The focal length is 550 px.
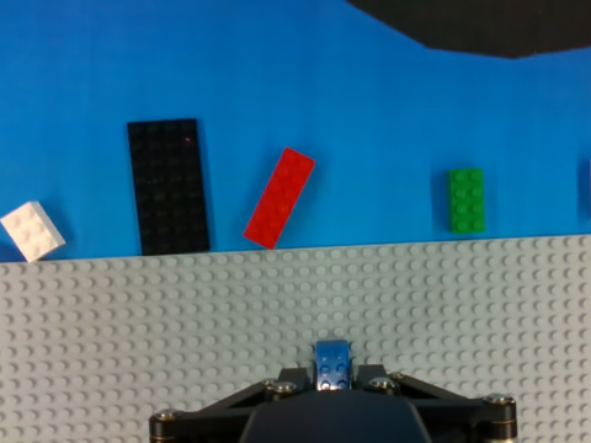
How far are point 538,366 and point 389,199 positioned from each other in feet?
0.367

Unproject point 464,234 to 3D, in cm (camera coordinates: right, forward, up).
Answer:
(8.6, 27.6, -0.7)

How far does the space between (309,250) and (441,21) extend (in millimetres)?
130

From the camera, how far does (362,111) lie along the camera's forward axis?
27.3cm

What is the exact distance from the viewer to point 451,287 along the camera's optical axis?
275 mm

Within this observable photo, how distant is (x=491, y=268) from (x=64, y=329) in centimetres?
21.3

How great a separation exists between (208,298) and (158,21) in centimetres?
13.4

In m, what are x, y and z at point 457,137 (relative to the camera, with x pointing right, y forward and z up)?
(0.081, 0.274, 0.042)

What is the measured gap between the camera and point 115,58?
0.272 m

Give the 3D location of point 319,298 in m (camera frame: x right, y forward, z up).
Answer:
(0.012, 0.277, -0.039)

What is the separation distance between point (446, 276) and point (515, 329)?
4.4 cm

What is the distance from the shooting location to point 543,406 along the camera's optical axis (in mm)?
275

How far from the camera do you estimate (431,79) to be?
0.891 feet

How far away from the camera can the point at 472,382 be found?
0.276m

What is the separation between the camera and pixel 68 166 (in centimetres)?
27.5

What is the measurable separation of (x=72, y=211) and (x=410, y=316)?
17.3cm

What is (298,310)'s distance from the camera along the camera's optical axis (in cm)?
27.8

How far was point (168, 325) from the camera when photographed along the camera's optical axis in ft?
0.919
